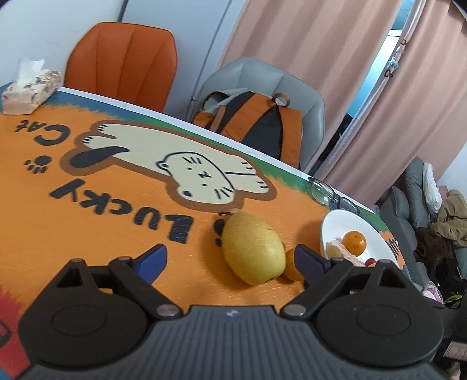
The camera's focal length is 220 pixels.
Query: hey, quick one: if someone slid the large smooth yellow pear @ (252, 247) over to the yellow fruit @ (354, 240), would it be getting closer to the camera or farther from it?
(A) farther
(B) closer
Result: (A) farther
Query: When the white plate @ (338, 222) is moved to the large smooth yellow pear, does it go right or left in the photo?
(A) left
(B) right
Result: (A) left
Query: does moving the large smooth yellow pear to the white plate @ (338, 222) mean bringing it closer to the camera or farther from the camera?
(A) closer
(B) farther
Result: (B) farther
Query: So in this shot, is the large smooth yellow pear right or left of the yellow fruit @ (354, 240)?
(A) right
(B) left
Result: (B) left
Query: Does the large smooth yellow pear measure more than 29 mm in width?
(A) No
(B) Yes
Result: (B) Yes
